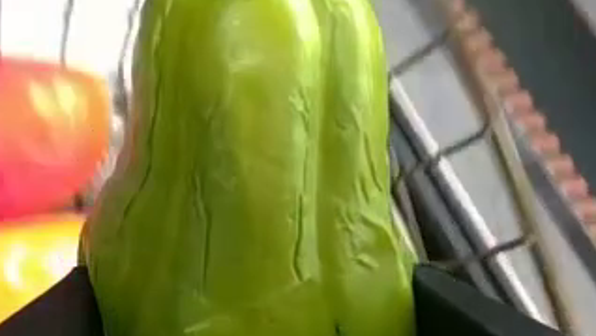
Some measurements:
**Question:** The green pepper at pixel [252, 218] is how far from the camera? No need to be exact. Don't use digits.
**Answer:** Eight centimetres

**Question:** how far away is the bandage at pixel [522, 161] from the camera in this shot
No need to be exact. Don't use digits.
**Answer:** Not visible

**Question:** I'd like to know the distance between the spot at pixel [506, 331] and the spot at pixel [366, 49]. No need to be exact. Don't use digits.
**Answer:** Four centimetres

